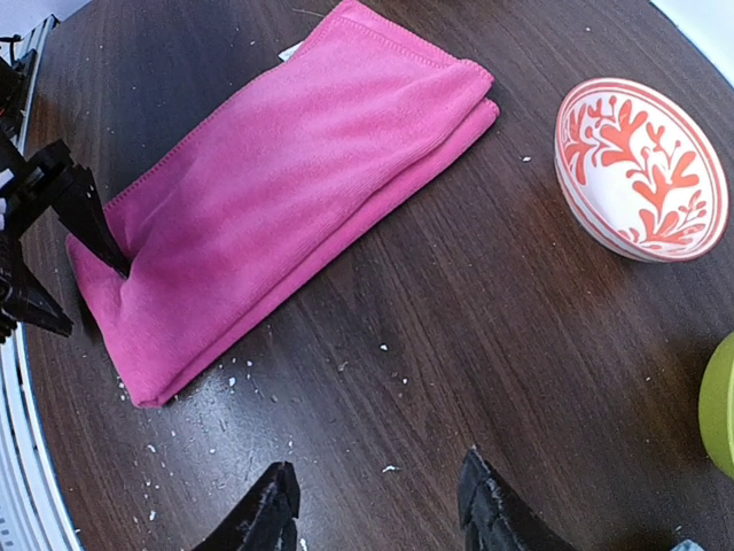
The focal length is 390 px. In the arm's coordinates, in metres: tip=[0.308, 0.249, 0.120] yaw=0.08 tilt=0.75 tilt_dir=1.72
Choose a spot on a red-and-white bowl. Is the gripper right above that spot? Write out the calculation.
Red-and-white bowl: pixel (638, 169)
Going straight down, the gripper lands at: (392, 442)
Gap right in the picture ~ 0.168 m
Gap up in the picture ~ 0.151 m
Picture right, in the arm's axes = (cos(yaw), sin(yaw)) = (cos(0.08), sin(0.08)) = (0.997, 0.080)
Picture up, in the arm's axes = (-sin(yaw), cos(yaw)) = (-0.080, 0.997)
Move = gap right * picture right + gap up * picture up = 0.168 * (0.997, 0.080) + 0.151 * (-0.080, 0.997) = (0.155, 0.164) m
Target = tip + move = (0.308, 0.249) + (0.155, 0.164) = (0.463, 0.413) m
Distance to move = sqrt(0.155**2 + 0.164**2) = 0.226 m
Lined up (within 0.02 m)? 0.226 >= 0.02, so no
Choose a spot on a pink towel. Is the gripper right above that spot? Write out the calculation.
Pink towel: pixel (342, 131)
Going straight down, the gripper lands at: (392, 442)
Gap right in the picture ~ -0.025 m
Gap up in the picture ~ 0.186 m
Picture right, in the arm's axes = (cos(yaw), sin(yaw)) = (cos(0.08), sin(0.08)) = (0.997, 0.080)
Picture up, in the arm's axes = (-sin(yaw), cos(yaw)) = (-0.080, 0.997)
Move = gap right * picture right + gap up * picture up = -0.025 * (0.997, 0.080) + 0.186 * (-0.080, 0.997) = (-0.040, 0.183) m
Target = tip + move = (0.308, 0.249) + (-0.040, 0.183) = (0.268, 0.432) m
Distance to move = sqrt((-0.040)**2 + 0.183**2) = 0.187 m
Lined up (within 0.02 m)? 0.187 >= 0.02, so no
